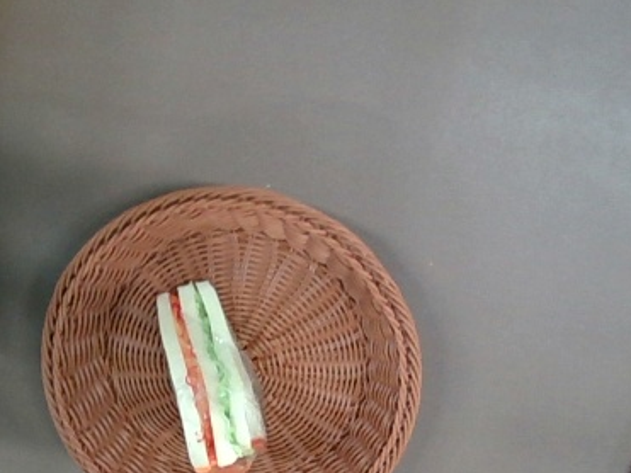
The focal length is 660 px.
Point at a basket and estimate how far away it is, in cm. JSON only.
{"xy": [329, 278], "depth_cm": 52.5}
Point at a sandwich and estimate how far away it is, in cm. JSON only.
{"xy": [211, 380], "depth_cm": 47.1}
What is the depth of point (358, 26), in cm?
47.8
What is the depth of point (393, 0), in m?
0.471
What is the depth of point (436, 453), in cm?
56.9
